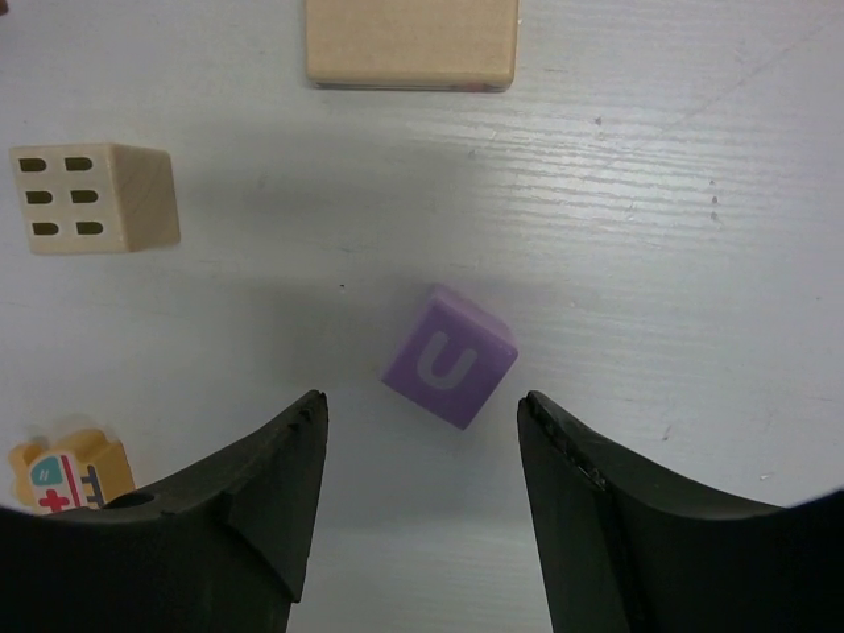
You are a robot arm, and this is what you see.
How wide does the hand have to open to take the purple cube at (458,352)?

That'd be about 3.4 centimetres.

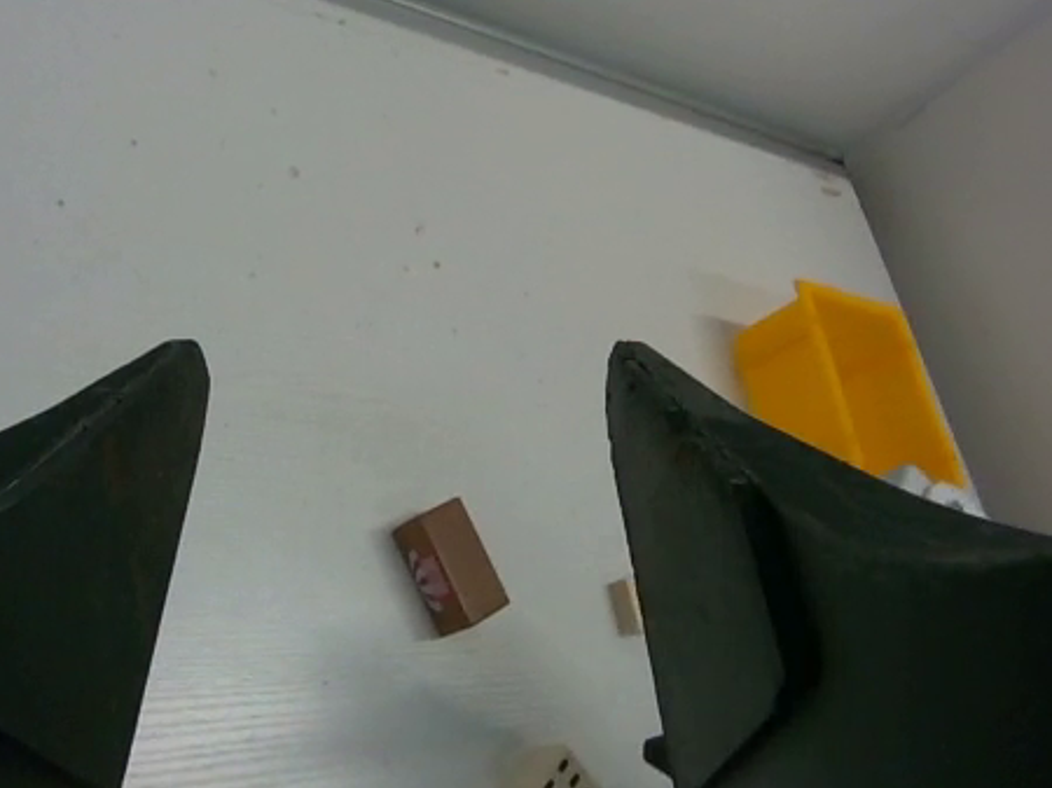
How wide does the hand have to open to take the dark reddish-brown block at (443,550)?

That'd be about 3.6 centimetres.

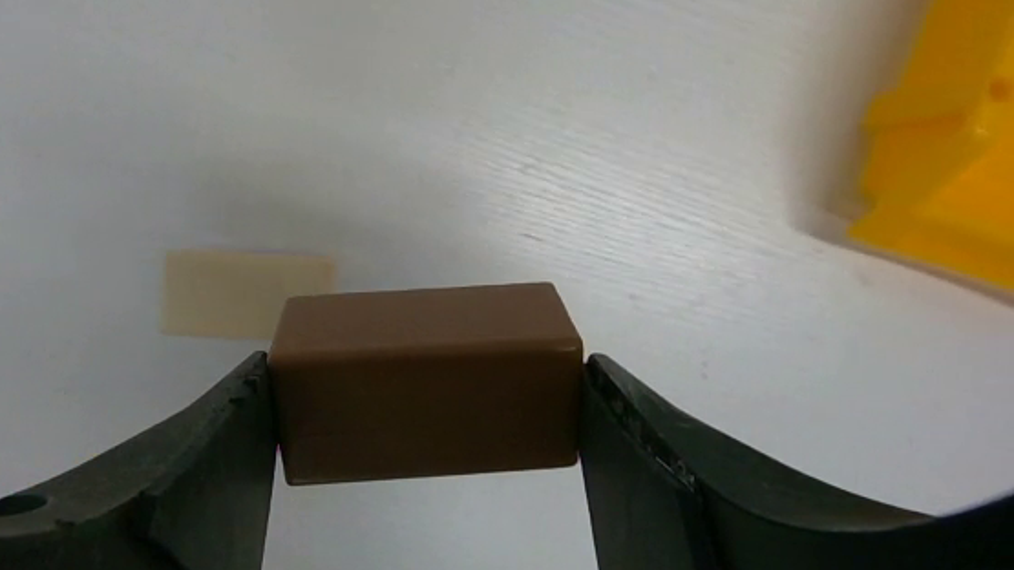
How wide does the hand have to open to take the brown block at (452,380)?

That'd be about 3.7 centimetres.

